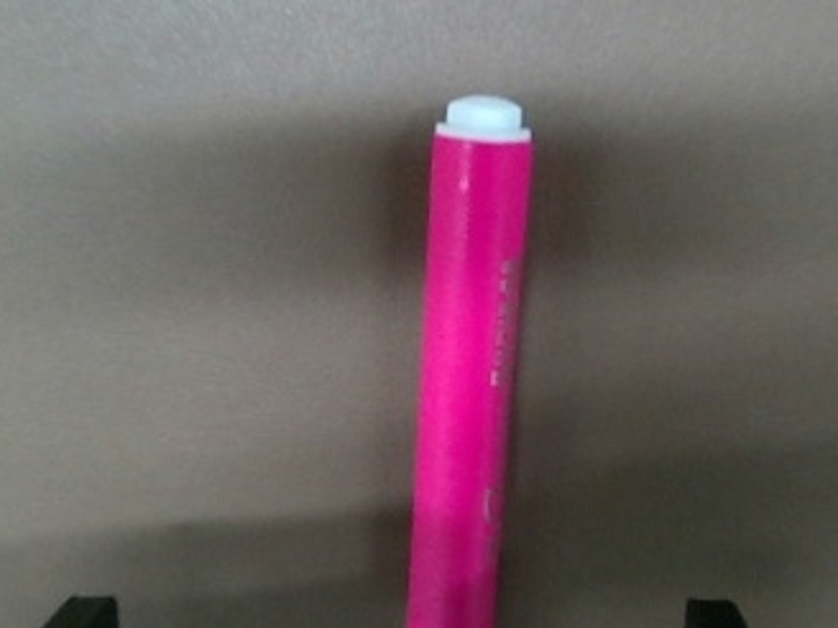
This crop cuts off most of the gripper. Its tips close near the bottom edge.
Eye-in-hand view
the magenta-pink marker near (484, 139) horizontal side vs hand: Right.
